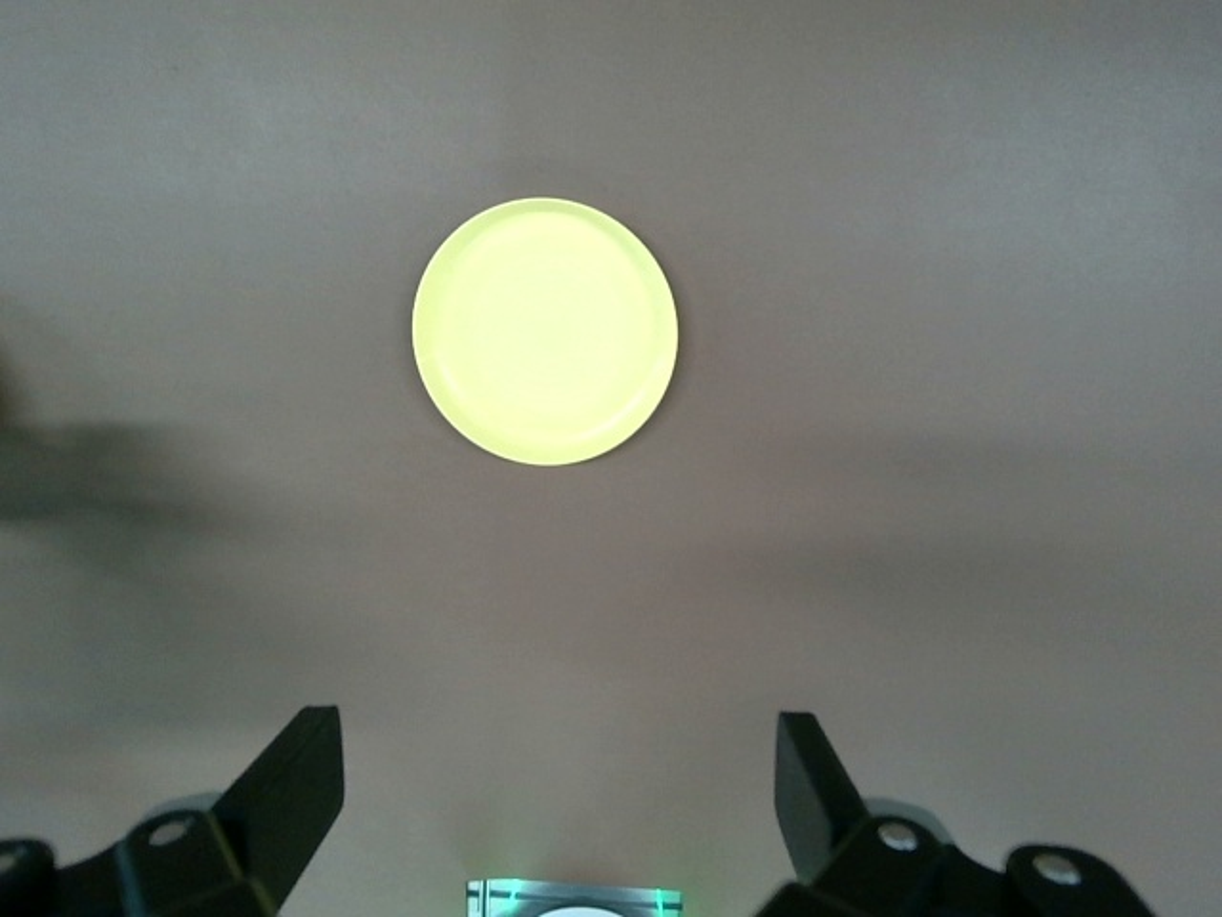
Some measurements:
Input: Does the yellow plate stretch wider than 460 mm?
A) Yes B) No
Output: B
Input: What's the distance from my viewpoint to the yellow plate?
A) 203 mm B) 523 mm C) 326 mm
Output: B
